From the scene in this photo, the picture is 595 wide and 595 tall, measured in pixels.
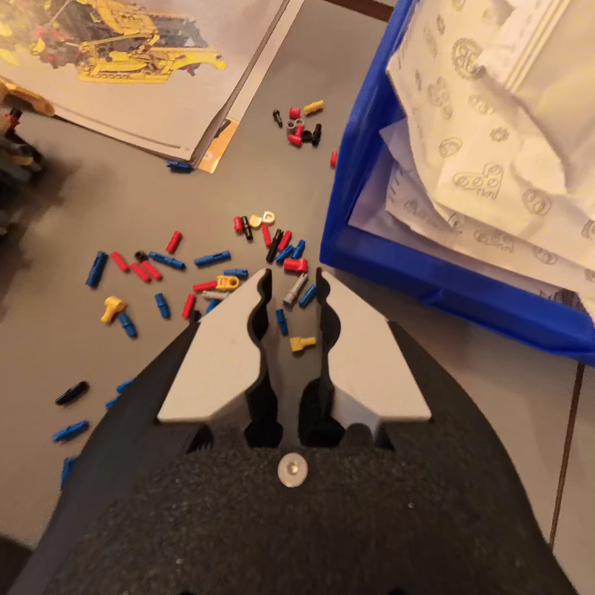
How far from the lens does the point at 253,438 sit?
0.483 feet

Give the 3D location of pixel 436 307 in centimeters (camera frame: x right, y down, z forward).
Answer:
(7.8, 0.6, 14.0)

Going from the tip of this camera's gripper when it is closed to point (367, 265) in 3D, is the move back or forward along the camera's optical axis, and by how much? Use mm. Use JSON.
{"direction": "back", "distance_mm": 24}

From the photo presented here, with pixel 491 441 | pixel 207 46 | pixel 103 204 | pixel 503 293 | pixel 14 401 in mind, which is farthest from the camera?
pixel 207 46

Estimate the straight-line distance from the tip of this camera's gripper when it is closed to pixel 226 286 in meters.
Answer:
0.046

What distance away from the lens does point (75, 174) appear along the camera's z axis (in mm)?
180

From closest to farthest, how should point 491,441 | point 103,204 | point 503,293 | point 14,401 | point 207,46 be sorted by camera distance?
point 491,441 → point 503,293 → point 14,401 → point 103,204 → point 207,46

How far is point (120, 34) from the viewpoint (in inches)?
8.01

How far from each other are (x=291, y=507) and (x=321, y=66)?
0.927 ft

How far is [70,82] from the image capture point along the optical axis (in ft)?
0.629

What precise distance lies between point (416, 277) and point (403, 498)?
99 mm

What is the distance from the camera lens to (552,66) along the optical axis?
91 millimetres

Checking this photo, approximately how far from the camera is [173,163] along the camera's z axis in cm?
17.9

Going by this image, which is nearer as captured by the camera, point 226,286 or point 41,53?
point 226,286

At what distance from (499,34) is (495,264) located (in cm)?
10.7

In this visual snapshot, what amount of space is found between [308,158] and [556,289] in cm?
17.9

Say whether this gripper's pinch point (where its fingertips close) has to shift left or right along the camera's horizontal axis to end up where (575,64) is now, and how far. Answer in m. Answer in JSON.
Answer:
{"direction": "right", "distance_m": 0.100}

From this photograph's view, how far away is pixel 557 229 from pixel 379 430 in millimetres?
126

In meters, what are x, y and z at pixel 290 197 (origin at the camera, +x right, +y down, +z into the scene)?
(-0.005, -0.073, 0.182)

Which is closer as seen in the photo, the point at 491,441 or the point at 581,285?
the point at 491,441

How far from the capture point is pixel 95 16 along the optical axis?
0.666ft

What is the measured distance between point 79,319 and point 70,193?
0.092m

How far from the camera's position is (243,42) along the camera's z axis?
0.208 metres

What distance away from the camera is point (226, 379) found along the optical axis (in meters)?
0.073

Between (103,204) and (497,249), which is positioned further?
(103,204)

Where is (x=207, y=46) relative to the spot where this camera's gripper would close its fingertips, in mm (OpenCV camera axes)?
(-73, -192, 54)

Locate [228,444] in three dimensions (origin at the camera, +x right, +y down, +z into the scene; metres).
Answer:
(-0.016, 0.033, 0.057)
